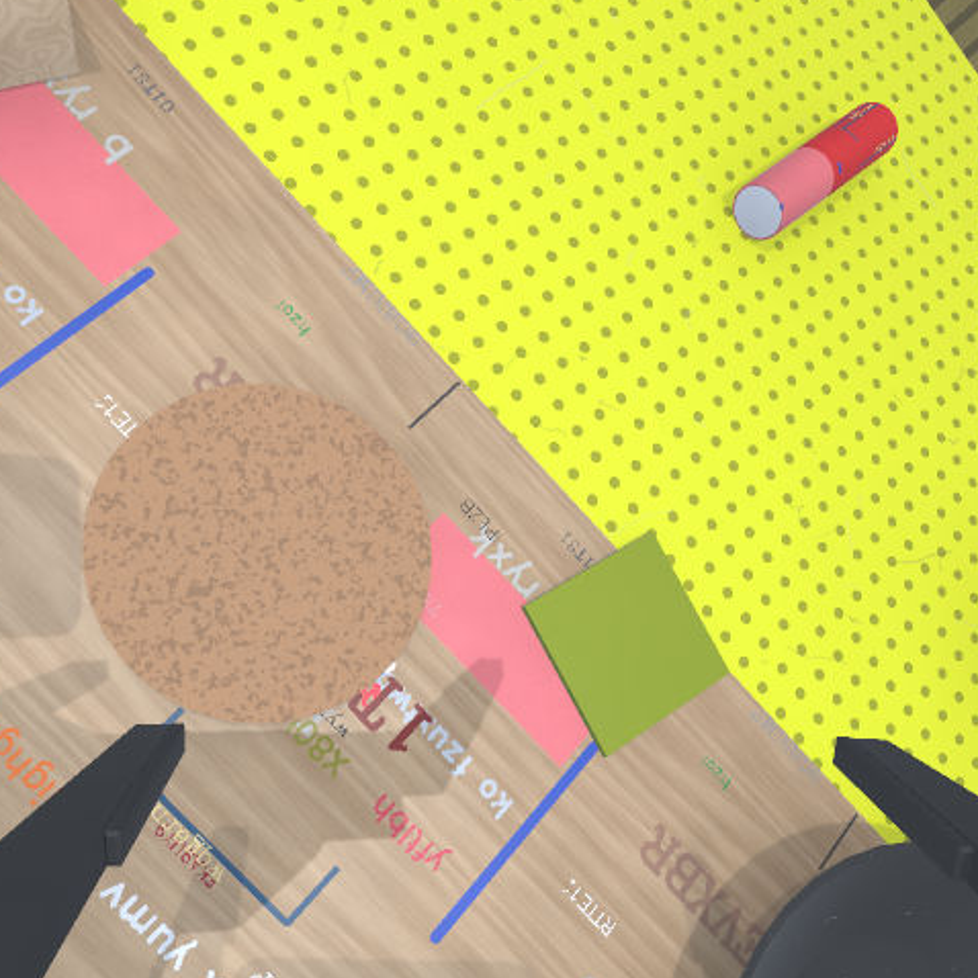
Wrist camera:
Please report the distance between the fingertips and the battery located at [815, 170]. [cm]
26.5 cm

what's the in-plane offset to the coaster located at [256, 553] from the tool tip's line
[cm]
5.9 cm left / 0.4 cm up

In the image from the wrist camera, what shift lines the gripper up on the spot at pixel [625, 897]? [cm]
5.0 cm right / 10.1 cm down

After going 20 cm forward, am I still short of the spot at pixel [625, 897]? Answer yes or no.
no

